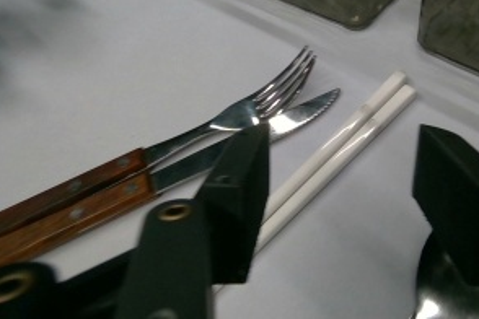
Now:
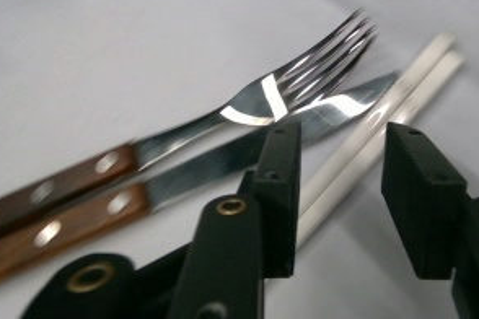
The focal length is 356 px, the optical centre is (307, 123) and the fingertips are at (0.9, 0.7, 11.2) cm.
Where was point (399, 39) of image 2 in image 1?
[345, 68]
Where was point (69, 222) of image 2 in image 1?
[90, 205]
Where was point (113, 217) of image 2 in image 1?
[123, 200]
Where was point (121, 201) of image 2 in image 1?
[130, 189]
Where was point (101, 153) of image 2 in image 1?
[118, 157]
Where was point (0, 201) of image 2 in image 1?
[41, 194]
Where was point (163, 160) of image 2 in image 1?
[165, 161]
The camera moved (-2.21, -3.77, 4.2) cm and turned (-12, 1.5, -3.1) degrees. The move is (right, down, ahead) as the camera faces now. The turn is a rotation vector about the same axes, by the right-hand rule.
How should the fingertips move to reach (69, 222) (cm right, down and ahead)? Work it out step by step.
In image 1: (90, 205)
Lens distortion: small
Without the rotation = (90, 205) rotated by (12, -1.5, 3.1) degrees = (80, 118)
Shift in y = 118 − 222 = -104 px
Pixels from centre = 118 − 123 = -5 px
Depth = (focal length × move down − pixels from centre × move ahead) / shift = (356 × (-3.77) − (-5) × 4.2) / (-104) = (-1342.12 − (-21)) / (-104) = -1321.12 / (-104) = 12.7 cm
Right of the camera = (x − centre x) × depth / focal length = (69 − 307) × 12.7 / 356 = -8.5 cm
Down from the camera = (y − centre y) × depth / focal length = (222 − 123) × 12.7 / 356 = 3.5 cm
From the fingertips = (right, down, depth) − fingertips = (-8.5, 3.5, 12.7) − (0.9, 0.7, 11.2) = (-9.4, 2.8, 1.5) cm
Between the fingers? no
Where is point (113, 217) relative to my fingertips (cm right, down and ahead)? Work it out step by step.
In image 1: (123, 200)
Lens distortion: small
Without the rotation = (123, 200) rotated by (12, -1.5, 3.1) degrees = (113, 115)
Shift in y = 115 − 217 = -102 px
Pixels from centre = 115 − 123 = -8 px
Depth = (focal length × move down − pixels from centre × move ahead) / shift = (356 × (-3.77) − (-8) × 4.2) / (-102) = (-1342.12 − (-33.6)) / (-102) = -1308.52 / (-102) = 12.8 cm
Right of the camera = (x − centre x) × depth / focal length = (113 − 307) × 12.8 / 356 = -7.0 cm
Down from the camera = (y − centre y) × depth / focal length = (217 − 123) × 12.8 / 356 = 3.4 cm
From the fingertips = (right, down, depth) − fingertips = (-7.0, 3.4, 12.8) − (0.9, 0.7, 11.2) = (-7.9, 2.7, 1.6) cm
Between the fingers? no
